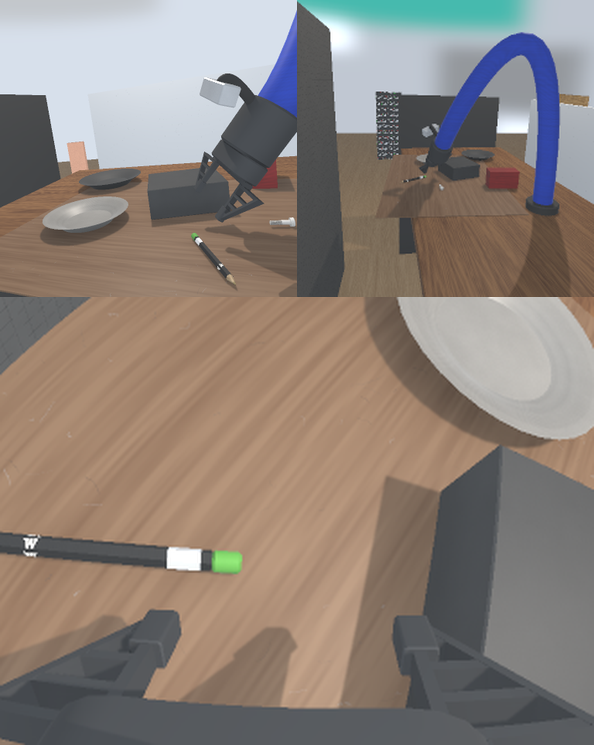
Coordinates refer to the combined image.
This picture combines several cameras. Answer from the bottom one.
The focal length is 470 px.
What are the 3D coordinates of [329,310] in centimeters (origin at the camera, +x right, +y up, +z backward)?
(1.5, 10.6, -22.1)

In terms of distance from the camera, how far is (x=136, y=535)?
166 millimetres

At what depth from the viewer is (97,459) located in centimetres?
17.2

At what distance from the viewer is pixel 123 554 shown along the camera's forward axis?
0.16m

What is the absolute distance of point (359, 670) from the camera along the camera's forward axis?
0.549 ft

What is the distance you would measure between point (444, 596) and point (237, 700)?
84mm

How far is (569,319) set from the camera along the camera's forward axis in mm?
245

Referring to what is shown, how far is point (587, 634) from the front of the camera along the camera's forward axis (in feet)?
0.45

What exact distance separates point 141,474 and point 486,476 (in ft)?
0.43

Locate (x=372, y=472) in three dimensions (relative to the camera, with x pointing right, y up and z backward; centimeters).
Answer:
(3.2, 2.1, -19.5)

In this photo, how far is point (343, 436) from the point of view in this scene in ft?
0.65

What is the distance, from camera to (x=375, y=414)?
20.5 centimetres

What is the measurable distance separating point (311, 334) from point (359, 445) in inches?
2.47
